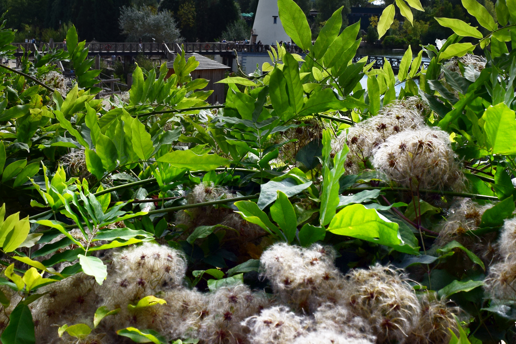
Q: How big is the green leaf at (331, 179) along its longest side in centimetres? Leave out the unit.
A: 8.7
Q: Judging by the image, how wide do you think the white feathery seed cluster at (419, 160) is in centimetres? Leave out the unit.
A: 8.5
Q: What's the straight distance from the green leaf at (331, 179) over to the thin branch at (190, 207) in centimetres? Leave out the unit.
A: 16.5
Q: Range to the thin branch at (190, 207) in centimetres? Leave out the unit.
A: 61.4
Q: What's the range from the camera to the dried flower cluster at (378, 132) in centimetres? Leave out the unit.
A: 63.6
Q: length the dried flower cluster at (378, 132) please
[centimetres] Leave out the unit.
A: 11.4
